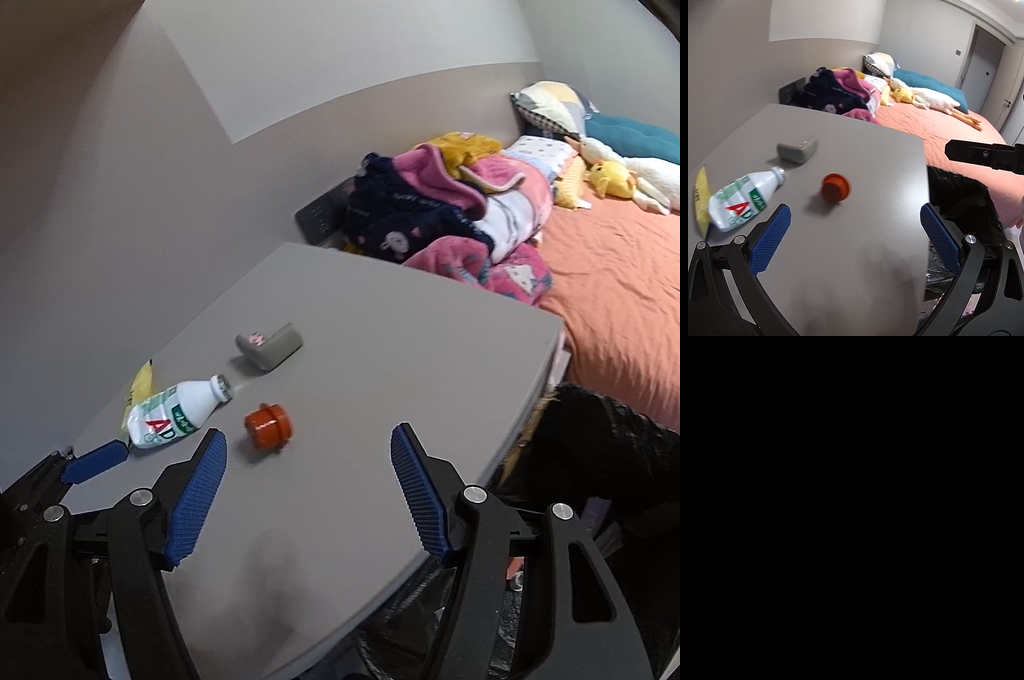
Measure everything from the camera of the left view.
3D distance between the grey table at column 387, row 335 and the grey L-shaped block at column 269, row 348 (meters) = 0.13
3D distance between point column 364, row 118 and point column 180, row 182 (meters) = 0.45
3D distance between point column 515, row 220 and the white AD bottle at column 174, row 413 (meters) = 0.74
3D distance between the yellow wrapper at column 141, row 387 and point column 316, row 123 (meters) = 0.58
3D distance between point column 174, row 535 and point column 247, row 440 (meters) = 0.26
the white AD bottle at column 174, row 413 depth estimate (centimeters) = 32
